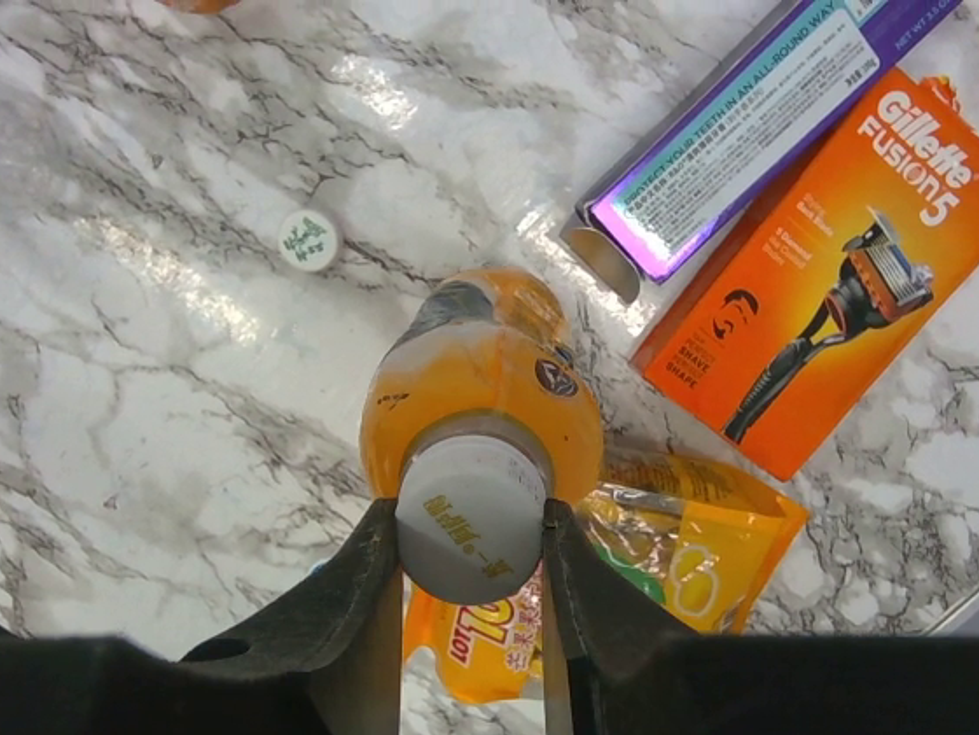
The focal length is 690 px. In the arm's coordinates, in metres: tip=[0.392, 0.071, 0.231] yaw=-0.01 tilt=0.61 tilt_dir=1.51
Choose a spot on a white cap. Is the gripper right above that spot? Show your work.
White cap: at (467, 534)
Where the gripper would land: (478, 514)
Error right in the picture ≈ -0.002 m
Error up in the picture ≈ 0.001 m
Picture right, in the arm's axes = (cos(yaw), sin(yaw)) = (cos(-0.01), sin(-0.01)) = (1.000, -0.010)
Picture up, in the arm's axes = (-sin(yaw), cos(yaw)) = (0.010, 1.000)
Move = error right × picture right + error up × picture up = -0.002 × (1.000, -0.010) + 0.001 × (0.010, 1.000) = (-0.002, 0.001) m
New position = tip + move = (0.392, 0.071) + (-0.002, 0.001) = (0.390, 0.072) m
Distance to move = √((-0.002)² + 0.001²) = 0.002 m
Lined up (within 0.02 m)? 0.002 < 0.02, so yes
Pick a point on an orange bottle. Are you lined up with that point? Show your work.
Orange bottle: at (476, 377)
Where the gripper would land: (478, 514)
Error right in the picture ≈ 0.001 m
Error up in the picture ≈ 0.026 m
Picture right, in the arm's axes = (cos(yaw), sin(yaw)) = (cos(-0.01), sin(-0.01)) = (1.000, -0.010)
Picture up, in the arm's axes = (-sin(yaw), cos(yaw)) = (0.010, 1.000)
Move = error right × picture right + error up × picture up = 0.001 × (1.000, -0.010) + 0.026 × (0.010, 1.000) = (0.001, 0.026) m
New position = tip + move = (0.392, 0.071) + (0.001, 0.026) = (0.393, 0.097) m
Distance to move = √(0.001² + 0.026²) = 0.026 m
Lined up (within 0.02 m)? 0.026 ≥ 0.02, so no
